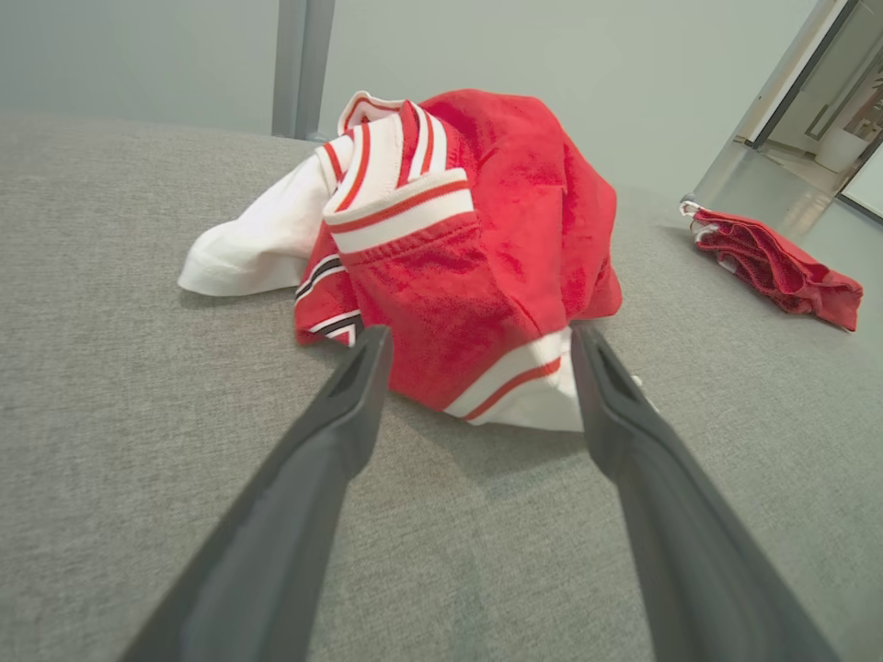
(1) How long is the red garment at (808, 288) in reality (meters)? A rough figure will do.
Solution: Estimated 0.20 m.
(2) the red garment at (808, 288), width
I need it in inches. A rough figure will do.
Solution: About 2 in.
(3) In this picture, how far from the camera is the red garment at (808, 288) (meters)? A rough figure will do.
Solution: 0.39 m or so.
